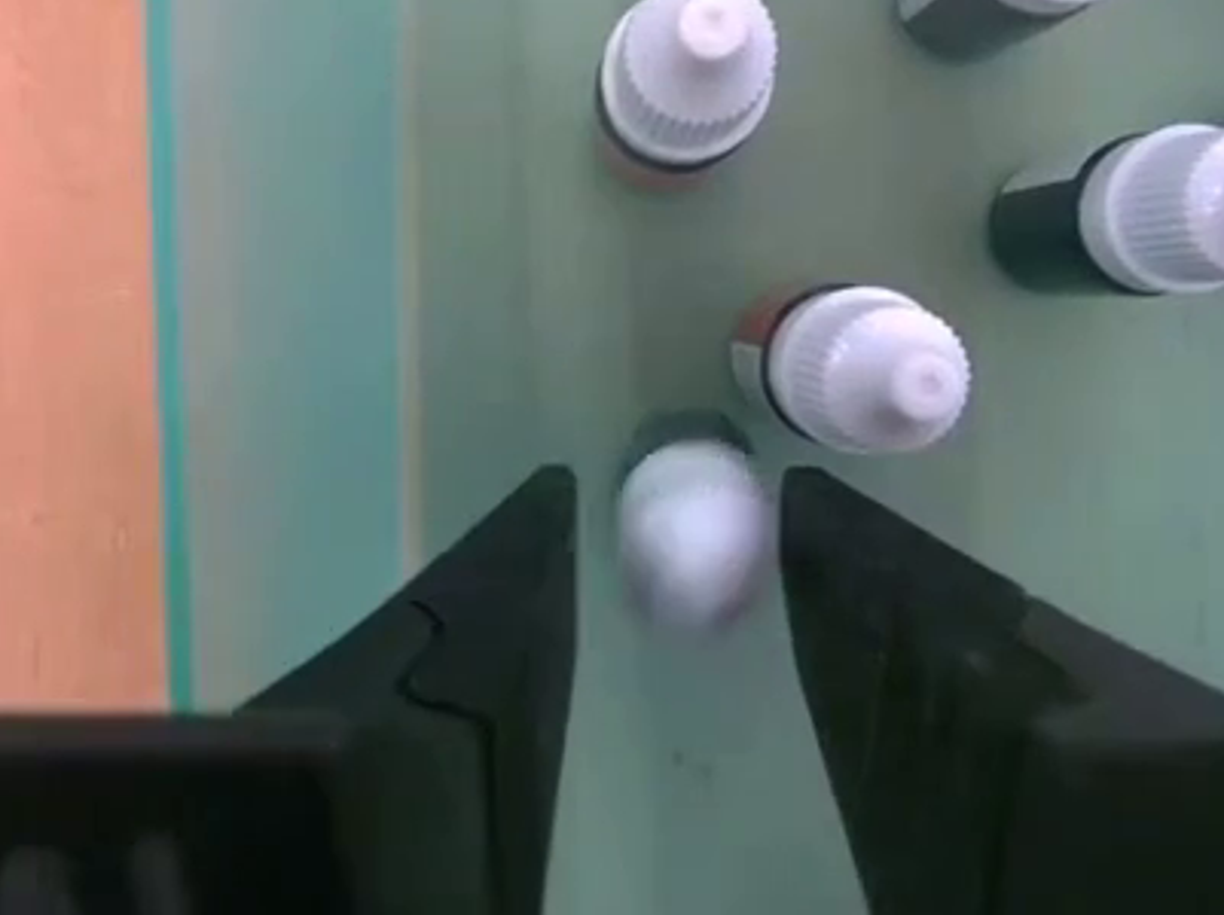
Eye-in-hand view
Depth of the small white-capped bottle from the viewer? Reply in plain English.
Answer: Depth: 0.10 m.
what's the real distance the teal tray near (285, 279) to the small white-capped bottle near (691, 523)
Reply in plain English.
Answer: roughly 0.07 m
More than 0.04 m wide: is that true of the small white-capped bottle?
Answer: No.
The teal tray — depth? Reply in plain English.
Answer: The depth is 0.13 m.
